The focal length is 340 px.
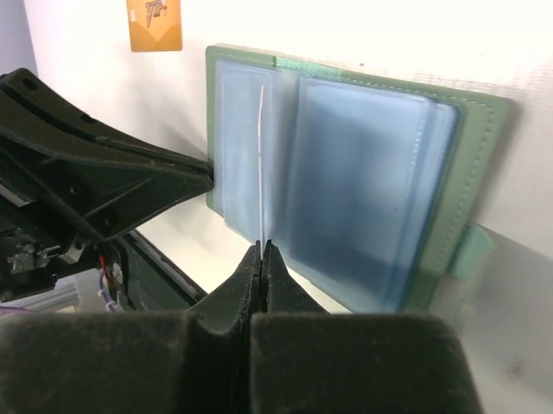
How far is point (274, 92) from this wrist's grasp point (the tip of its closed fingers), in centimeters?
7.5

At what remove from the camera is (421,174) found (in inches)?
4.56

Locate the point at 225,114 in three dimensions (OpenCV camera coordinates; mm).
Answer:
(-30, -53, 189)

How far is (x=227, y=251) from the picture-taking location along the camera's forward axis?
9.41 inches

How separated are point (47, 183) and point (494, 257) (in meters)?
0.218

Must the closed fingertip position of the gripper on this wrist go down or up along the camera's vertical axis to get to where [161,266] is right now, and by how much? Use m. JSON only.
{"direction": "down", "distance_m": 0.042}

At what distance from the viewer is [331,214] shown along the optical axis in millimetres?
150

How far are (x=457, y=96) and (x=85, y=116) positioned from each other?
0.201 meters

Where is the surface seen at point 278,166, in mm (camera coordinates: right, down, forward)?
(0, -21, 167)

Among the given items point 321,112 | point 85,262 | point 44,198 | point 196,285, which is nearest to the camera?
point 321,112

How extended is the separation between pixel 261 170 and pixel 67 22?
37.0 cm

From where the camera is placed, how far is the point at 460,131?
0.106 metres

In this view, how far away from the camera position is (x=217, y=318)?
0.074 m

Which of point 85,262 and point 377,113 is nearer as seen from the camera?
point 377,113

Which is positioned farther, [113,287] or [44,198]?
[113,287]

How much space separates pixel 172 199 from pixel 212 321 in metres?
0.161

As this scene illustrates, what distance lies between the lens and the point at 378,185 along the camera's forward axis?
129mm

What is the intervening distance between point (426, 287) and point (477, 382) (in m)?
0.041

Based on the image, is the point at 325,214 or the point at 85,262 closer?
the point at 325,214

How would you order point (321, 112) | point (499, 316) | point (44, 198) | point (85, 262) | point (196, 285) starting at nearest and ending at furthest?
point (499, 316) < point (321, 112) < point (44, 198) < point (196, 285) < point (85, 262)

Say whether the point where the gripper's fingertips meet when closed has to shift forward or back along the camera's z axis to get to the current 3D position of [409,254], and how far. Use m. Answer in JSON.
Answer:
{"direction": "back", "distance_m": 0.023}

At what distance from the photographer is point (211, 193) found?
22.6 cm

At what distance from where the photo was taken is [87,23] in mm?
341

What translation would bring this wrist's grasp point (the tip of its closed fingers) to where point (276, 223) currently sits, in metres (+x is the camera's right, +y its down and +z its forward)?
(0.005, -0.012, 0.030)

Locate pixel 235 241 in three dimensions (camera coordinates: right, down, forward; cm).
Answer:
(-2.9, 2.2, 22.8)

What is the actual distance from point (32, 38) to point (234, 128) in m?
0.549

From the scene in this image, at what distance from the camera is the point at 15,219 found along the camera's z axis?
0.189 m
